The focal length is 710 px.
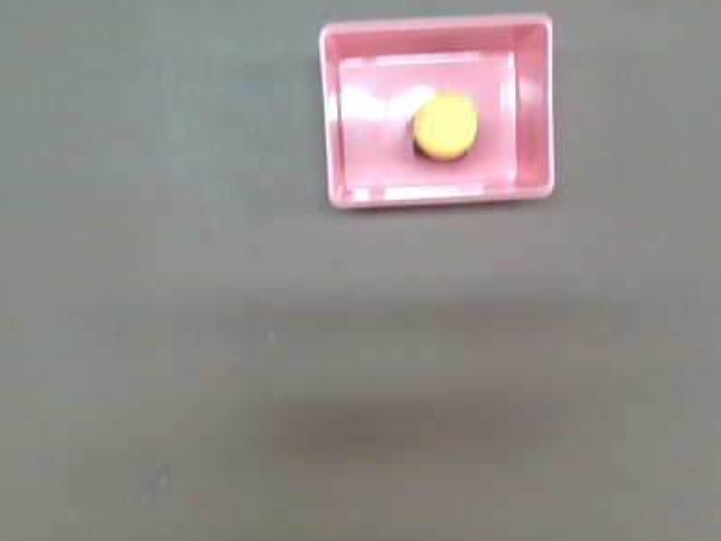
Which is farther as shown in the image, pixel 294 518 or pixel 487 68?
pixel 294 518

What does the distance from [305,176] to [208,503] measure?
0.264 metres

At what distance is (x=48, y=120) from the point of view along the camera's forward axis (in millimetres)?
515

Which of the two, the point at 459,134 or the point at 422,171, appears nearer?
the point at 459,134

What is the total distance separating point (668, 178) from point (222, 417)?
14.92 inches

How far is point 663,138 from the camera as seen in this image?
20.44 inches

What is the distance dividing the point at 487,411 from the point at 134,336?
273 mm

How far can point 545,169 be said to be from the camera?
18.21 inches

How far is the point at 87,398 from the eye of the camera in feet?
1.767

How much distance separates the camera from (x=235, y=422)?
1.775 feet

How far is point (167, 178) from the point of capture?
0.521m

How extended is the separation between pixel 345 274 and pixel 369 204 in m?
0.081

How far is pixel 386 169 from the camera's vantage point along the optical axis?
1.707 feet

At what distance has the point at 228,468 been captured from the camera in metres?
0.545

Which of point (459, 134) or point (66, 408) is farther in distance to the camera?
point (66, 408)

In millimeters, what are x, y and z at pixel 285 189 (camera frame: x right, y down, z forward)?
(-54, -58, 522)

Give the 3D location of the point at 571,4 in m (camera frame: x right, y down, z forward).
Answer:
(0.149, -0.187, 0.508)

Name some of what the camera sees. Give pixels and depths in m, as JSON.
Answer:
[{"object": "pink bin", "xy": [523, 107], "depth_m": 0.501}]
